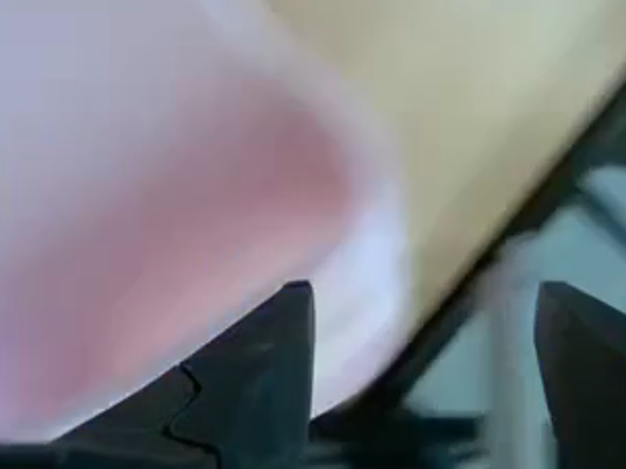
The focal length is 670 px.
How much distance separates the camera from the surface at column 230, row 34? 16.0cm.
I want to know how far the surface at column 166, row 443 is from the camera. Around 5.9cm.
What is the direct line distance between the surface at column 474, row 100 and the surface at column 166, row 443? 19.3cm or so.
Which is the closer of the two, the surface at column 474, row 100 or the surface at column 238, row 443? It looks like the surface at column 238, row 443 is nearer.
